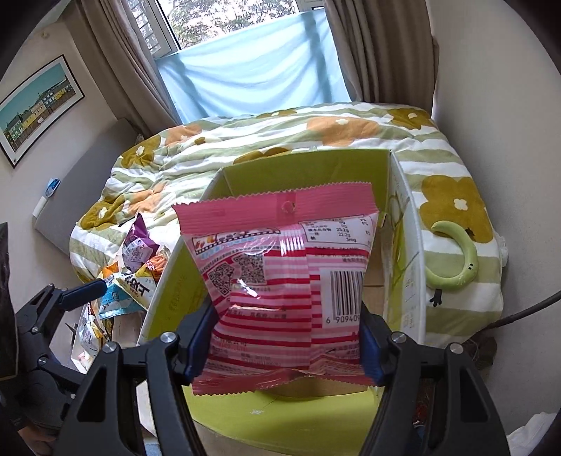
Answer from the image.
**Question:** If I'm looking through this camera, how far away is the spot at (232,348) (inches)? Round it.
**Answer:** 4 in

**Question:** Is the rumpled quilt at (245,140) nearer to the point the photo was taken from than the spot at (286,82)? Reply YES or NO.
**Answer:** YES

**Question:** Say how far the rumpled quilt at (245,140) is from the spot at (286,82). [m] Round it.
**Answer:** 0.64 m

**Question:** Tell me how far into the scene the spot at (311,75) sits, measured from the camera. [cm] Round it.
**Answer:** 108 cm

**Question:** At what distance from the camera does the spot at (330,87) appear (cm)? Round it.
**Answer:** 113 cm

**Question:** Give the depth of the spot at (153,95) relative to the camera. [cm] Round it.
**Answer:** 105 cm

